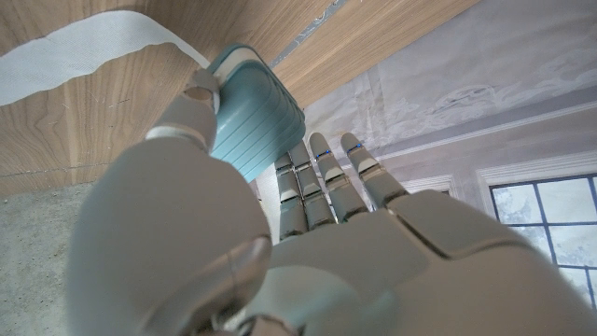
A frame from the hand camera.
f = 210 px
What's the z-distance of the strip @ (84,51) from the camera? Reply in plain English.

Close to 8.8 in.

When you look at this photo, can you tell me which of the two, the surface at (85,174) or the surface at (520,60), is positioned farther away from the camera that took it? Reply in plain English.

The surface at (85,174) is farther.

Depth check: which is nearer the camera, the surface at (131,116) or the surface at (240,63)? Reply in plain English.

It's the surface at (240,63).

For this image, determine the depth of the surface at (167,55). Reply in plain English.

It's roughly 10.5 in from the lens.

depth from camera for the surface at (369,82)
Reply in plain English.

20.2 in.

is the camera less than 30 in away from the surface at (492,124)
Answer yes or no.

Yes.

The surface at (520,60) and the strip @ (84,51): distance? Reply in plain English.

Estimated: 24.2 in.

